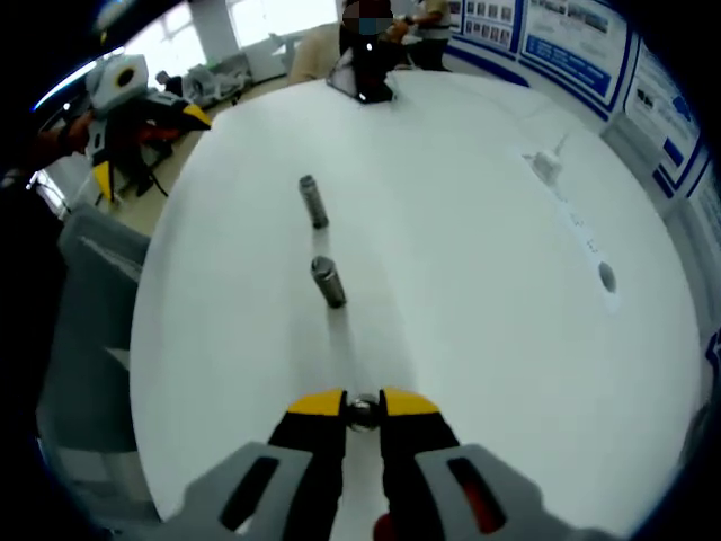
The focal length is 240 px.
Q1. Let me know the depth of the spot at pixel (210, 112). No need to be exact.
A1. 2479 millimeters

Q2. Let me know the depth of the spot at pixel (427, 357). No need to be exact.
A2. 162 millimeters

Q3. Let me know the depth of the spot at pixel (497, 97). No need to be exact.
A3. 388 millimeters

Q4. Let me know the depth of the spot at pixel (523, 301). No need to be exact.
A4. 174 millimeters

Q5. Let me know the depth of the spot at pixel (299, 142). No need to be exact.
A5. 298 millimeters

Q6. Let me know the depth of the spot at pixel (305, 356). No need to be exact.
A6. 168 millimeters

